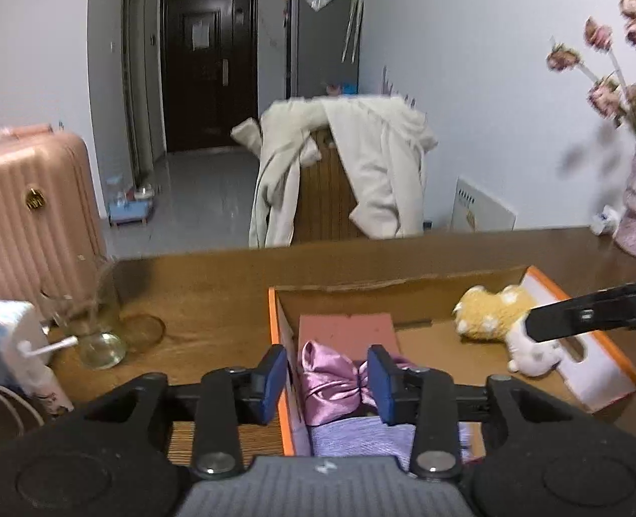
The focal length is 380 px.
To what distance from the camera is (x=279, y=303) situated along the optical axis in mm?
388

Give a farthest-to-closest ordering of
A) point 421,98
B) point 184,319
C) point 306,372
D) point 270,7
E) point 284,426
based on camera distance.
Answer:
point 270,7
point 421,98
point 184,319
point 306,372
point 284,426

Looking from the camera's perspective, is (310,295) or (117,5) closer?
(310,295)

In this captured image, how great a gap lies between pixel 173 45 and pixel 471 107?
3843 mm

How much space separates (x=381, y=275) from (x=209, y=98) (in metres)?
4.315

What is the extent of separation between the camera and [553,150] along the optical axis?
3.185 feet

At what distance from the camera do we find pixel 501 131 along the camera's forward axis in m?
1.215

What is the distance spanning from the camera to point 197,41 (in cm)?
377.1

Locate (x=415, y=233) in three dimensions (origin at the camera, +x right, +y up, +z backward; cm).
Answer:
(30.3, 7.8, -114.9)

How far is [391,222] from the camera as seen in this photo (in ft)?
3.688

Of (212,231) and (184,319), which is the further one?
(212,231)

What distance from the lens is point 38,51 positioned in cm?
172.3

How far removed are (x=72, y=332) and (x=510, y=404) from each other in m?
0.432

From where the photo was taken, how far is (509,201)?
1233 mm

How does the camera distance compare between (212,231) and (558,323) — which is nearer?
(558,323)

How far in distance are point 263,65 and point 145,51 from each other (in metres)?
1.432

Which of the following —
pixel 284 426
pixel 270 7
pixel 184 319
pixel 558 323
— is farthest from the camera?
pixel 270 7

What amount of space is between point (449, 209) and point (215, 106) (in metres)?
3.516

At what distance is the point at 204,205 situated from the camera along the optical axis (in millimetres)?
2827

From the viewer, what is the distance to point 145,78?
341.3 centimetres

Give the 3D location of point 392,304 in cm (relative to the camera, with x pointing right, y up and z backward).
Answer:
(8.5, -5.2, -42.1)

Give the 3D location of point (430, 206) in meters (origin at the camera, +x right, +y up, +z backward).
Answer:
(0.577, 0.266, -1.861)

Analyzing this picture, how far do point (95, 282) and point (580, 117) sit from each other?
1.177 m
